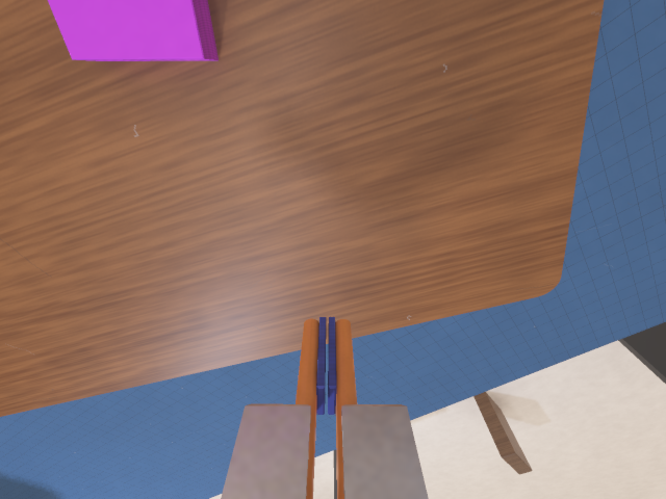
| farther from camera (the surface at (201, 306) vs the block located at (136, 29)) | the surface at (201, 306) |
| excess range of the surface at (130, 312) relative to the surface at (260, 150) | 54 mm |
| distance camera to the surface at (146, 245) | 162 mm |
| the surface at (250, 242) distance to camera | 162 mm |
| the surface at (420, 180) depth from viewpoint | 144 mm |
| the block located at (136, 29) → the surface at (260, 150) length | 58 mm |
| depth reading for the surface at (403, 115) | 128 mm |
